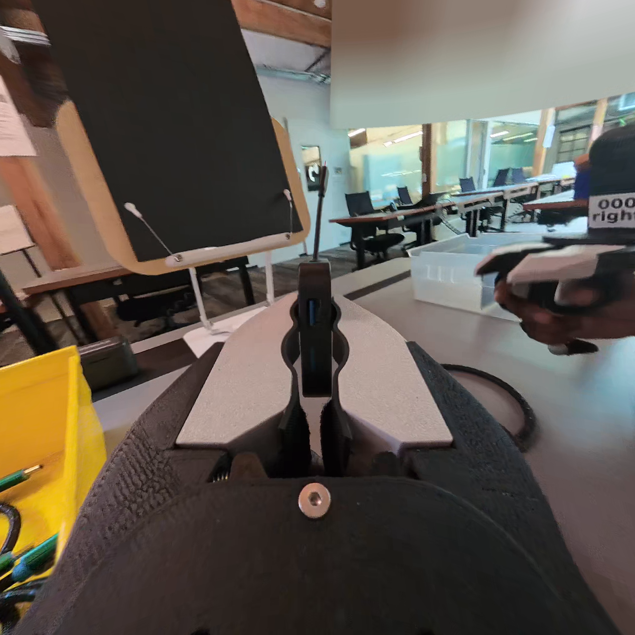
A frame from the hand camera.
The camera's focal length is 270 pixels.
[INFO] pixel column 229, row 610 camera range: 0.038 m
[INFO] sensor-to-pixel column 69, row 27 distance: 0.342 m
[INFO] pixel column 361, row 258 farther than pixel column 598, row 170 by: 2.561 m
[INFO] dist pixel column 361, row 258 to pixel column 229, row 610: 2.867 m
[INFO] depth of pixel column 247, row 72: 0.473 m
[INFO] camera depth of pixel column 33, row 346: 1.141 m
